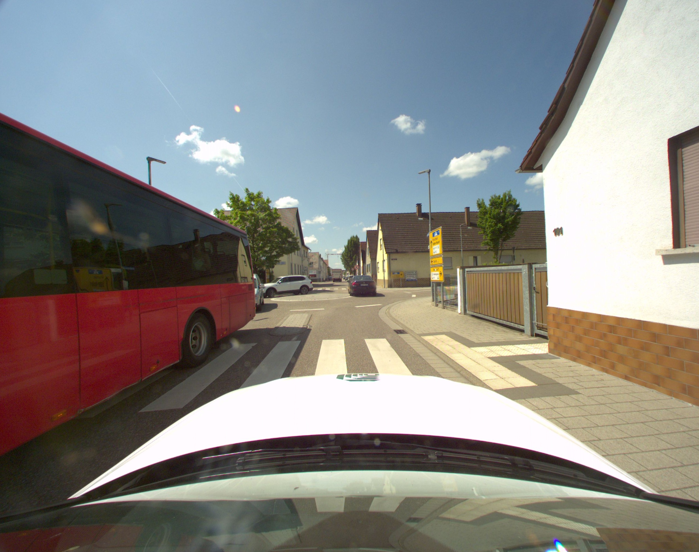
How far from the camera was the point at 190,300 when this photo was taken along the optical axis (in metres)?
4.47

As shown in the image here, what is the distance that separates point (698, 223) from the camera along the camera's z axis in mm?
2721

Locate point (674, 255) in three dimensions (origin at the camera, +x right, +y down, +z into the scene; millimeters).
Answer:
(3515, -210, 2869)

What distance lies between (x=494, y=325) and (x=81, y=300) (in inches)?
317

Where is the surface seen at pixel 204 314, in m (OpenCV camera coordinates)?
(-2.84, 0.75, 4.97)

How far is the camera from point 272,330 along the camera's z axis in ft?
24.1

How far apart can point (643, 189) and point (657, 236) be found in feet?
1.88

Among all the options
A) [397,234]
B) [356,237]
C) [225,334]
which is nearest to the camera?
[225,334]

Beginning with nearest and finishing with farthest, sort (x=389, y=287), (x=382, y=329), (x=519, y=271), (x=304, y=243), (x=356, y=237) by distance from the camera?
(x=519, y=271) → (x=382, y=329) → (x=389, y=287) → (x=304, y=243) → (x=356, y=237)

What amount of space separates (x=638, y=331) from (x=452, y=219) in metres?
31.0

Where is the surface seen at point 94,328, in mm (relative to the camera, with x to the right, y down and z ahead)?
(-2672, 555, 2690)

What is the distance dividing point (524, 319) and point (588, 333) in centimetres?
226

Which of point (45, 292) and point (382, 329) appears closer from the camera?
point (45, 292)

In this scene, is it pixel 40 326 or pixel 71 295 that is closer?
pixel 40 326

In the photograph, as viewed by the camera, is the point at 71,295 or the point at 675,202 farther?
the point at 675,202

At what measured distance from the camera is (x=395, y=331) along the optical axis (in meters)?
7.22

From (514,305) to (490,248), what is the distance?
2536 centimetres

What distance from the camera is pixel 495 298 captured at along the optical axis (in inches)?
287

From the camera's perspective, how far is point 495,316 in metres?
7.31

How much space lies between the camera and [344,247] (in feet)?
187

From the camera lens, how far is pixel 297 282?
21464 millimetres

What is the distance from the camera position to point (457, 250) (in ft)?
94.0

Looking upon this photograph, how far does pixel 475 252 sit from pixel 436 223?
18.6 ft
